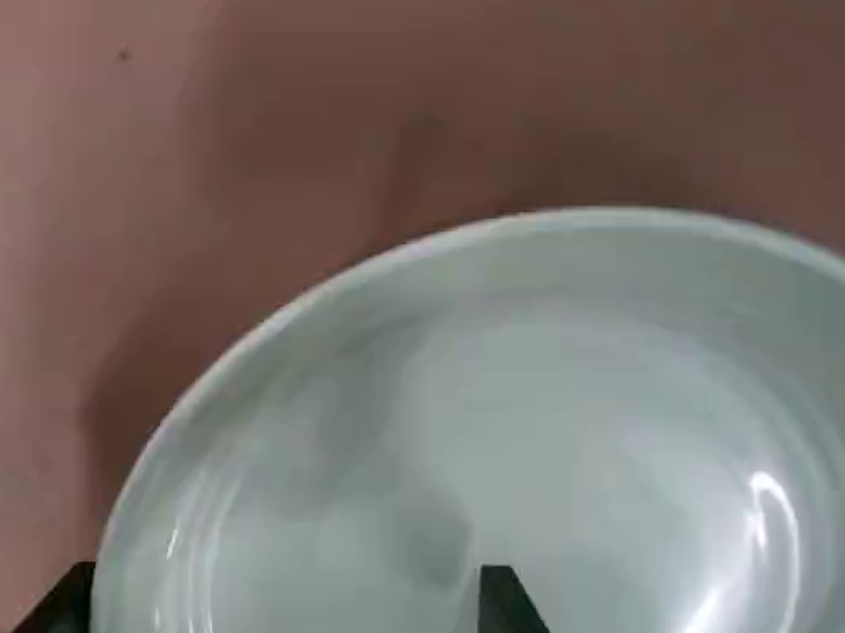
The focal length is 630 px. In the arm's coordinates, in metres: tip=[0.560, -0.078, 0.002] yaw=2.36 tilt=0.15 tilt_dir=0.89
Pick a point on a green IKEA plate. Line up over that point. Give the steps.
Green IKEA plate: at (491, 509)
Going straight down, the gripper lands at: (298, 573)
Offset right in the picture ≈ 0.046 m
Offset up in the picture ≈ 0.019 m
Picture right, in the arm's axes = (cos(yaw), sin(yaw)) = (cos(2.36), sin(2.36)) = (-0.710, 0.704)
Picture up, in the arm's axes = (-sin(yaw), cos(yaw)) = (-0.704, -0.710)
Move = offset right × picture right + offset up × picture up = 0.046 × (-0.710, 0.704) + 0.019 × (-0.704, -0.710) = (-0.046, 0.019) m
New position = tip + move = (0.560, -0.078) + (-0.046, 0.019) = (0.514, -0.059) m
Distance to move = √((-0.046)² + 0.019²) = 0.050 m
Lined up before the move (within 0.02 m)? 0.050 ≥ 0.02, so no
